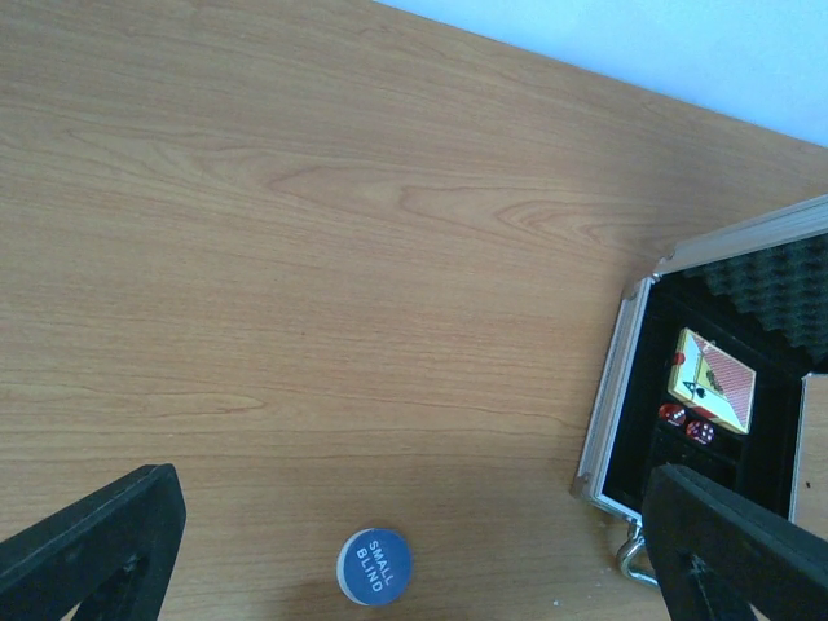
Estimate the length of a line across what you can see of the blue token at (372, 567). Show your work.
Actual size ~ 5.1 cm
Edges: (337, 567), (412, 567)
Size in the image = 412 - 337 = 75 px
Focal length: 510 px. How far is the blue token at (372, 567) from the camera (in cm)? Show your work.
Depth = focal length * actual size / size in the image = 510 * 5.1 / 75 = 34.7 cm
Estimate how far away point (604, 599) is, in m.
0.392
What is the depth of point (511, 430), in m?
0.403
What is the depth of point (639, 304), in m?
0.452
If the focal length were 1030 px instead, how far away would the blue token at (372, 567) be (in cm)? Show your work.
Depth = focal length * actual size / size in the image = 1030 * 5.1 / 75 = 70.0 cm
